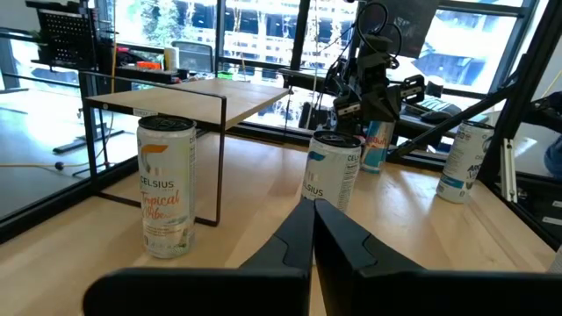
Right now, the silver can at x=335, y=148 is 0.198 meters from the gripper tips.
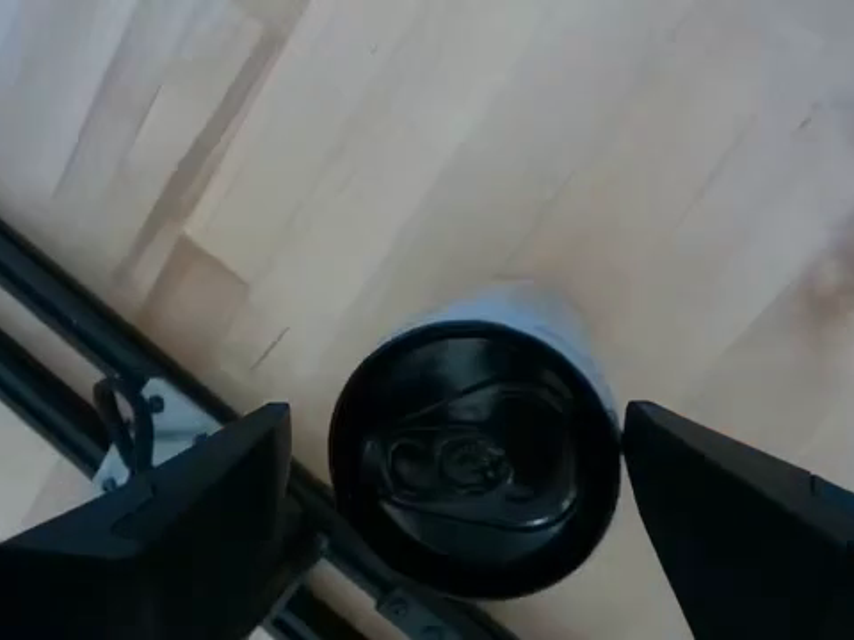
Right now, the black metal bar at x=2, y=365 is 0.298 meters from the gripper tips.
